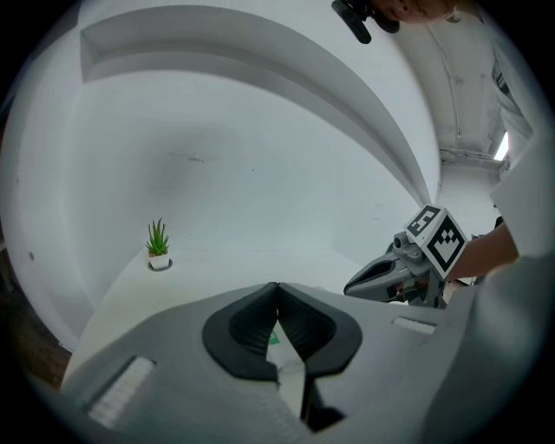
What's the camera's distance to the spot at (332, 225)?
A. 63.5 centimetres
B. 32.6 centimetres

A

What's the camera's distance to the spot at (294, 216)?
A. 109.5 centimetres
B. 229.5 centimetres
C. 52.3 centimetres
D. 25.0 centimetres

C

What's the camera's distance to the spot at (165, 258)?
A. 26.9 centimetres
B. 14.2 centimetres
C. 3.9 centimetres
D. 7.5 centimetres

A

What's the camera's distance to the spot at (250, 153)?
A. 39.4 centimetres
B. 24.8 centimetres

A

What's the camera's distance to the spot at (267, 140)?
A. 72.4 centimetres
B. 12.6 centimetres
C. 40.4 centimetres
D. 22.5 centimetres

C

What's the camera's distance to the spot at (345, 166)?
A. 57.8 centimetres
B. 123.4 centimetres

A

